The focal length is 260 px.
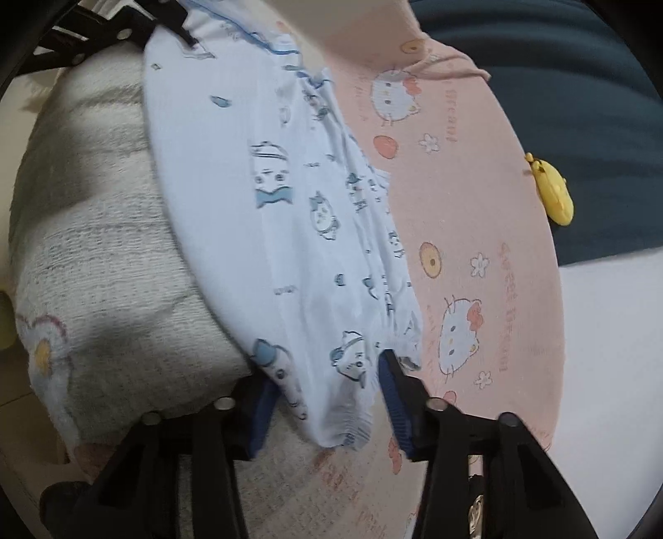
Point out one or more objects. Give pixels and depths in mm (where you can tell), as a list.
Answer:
- cream knitted blanket [103, 257]
- small yellow toy [553, 191]
- pink cartoon-cat sheet [476, 207]: 531 mm
- pale blue garment [290, 232]

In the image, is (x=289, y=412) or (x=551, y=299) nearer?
(x=289, y=412)

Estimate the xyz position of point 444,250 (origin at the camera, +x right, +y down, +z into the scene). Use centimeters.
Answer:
(24.6, -7.4, 51.8)

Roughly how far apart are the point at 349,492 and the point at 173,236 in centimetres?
20.4

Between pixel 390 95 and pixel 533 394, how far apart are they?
98.1 centimetres

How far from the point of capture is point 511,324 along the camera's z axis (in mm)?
558

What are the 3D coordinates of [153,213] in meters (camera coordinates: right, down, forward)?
(-0.070, -0.028, 0.080)

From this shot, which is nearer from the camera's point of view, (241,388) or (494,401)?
(241,388)

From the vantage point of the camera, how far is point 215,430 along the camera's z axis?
0.213 ft

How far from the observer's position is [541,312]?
1.771ft

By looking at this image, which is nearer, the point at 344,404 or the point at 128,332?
the point at 128,332

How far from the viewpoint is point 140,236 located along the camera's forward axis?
0.075 meters

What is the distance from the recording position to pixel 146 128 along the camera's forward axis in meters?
0.073

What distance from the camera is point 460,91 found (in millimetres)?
508

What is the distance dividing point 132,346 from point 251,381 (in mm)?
51

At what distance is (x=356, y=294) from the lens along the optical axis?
0.664ft

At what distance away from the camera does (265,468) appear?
0.327ft

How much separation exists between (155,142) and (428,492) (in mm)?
154
